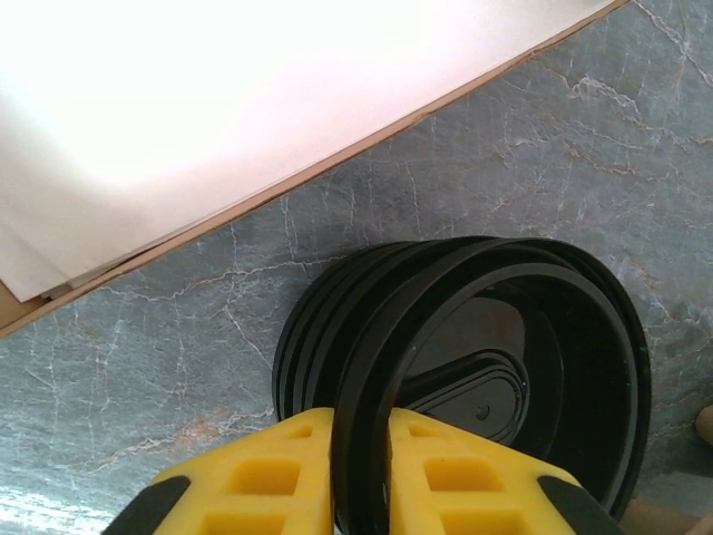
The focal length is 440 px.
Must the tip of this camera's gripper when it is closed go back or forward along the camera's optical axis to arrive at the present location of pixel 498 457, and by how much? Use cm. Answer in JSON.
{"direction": "back", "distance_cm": 2.4}

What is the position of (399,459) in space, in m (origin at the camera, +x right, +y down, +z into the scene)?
(0.006, 0.031, 0.069)

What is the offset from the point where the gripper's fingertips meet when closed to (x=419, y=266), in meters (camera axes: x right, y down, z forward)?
(0.014, -0.034, 0.012)

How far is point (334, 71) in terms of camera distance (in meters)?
0.126

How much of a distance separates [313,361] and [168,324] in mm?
62

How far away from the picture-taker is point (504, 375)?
0.385 feet

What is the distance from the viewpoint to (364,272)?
0.116 metres

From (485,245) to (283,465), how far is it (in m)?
0.058

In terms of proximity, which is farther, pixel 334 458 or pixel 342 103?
pixel 342 103

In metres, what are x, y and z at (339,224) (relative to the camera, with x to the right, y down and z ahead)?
(-0.008, -0.014, 0.158)

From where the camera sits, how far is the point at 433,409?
0.107 m

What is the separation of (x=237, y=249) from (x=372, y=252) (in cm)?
4.7

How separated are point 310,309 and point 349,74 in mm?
70

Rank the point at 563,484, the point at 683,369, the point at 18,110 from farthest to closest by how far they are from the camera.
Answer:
the point at 683,369
the point at 18,110
the point at 563,484

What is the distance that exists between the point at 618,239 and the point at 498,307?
4.86 inches

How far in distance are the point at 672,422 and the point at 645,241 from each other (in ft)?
0.334

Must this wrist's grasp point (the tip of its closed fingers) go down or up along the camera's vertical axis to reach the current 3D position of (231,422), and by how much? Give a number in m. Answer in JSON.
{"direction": "down", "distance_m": 0.021}

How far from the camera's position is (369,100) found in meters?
0.128

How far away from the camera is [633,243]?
20.7 centimetres

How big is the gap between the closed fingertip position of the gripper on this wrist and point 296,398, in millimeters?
29

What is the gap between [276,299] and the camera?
15.3cm

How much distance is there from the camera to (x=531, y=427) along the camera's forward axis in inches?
4.95

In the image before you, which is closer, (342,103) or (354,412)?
(354,412)

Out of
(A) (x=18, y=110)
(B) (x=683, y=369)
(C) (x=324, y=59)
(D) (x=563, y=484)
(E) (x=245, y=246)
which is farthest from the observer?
(B) (x=683, y=369)

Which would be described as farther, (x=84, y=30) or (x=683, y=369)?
(x=683, y=369)

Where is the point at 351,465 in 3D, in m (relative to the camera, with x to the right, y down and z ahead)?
(-0.002, 0.038, 0.081)

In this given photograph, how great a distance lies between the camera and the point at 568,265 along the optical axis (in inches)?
4.02
